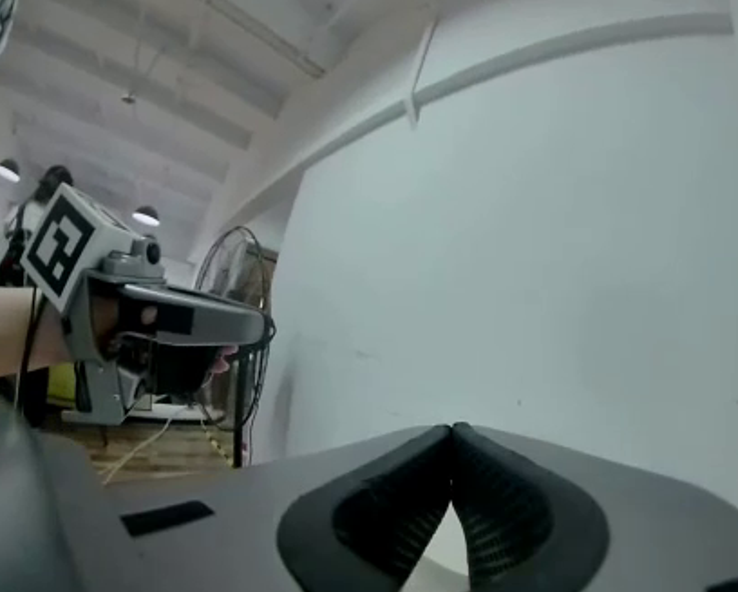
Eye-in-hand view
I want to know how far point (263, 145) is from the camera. 331 cm
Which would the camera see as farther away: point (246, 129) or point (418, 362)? point (246, 129)
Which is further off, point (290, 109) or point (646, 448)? point (290, 109)
